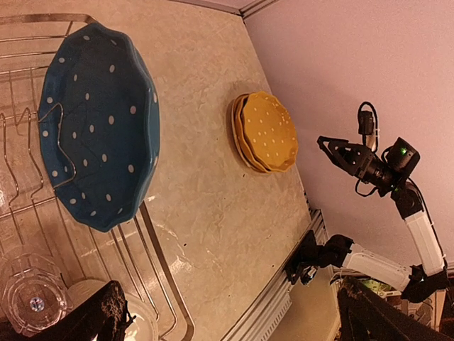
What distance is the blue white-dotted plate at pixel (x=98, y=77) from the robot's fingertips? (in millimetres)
207
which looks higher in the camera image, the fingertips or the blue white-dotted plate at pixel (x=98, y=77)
the blue white-dotted plate at pixel (x=98, y=77)
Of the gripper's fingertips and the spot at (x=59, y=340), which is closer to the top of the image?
the gripper's fingertips
